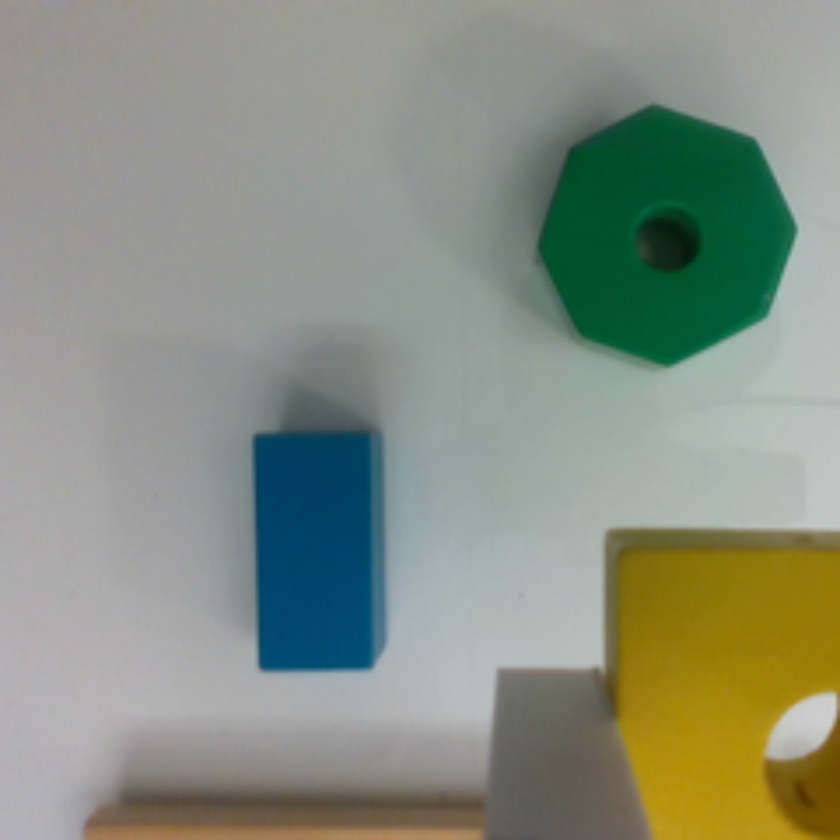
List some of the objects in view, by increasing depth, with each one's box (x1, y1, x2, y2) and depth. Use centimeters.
- blue rectangular block: [256, 434, 385, 672], 26.8 cm
- green octagonal block: [539, 105, 798, 364], 29.0 cm

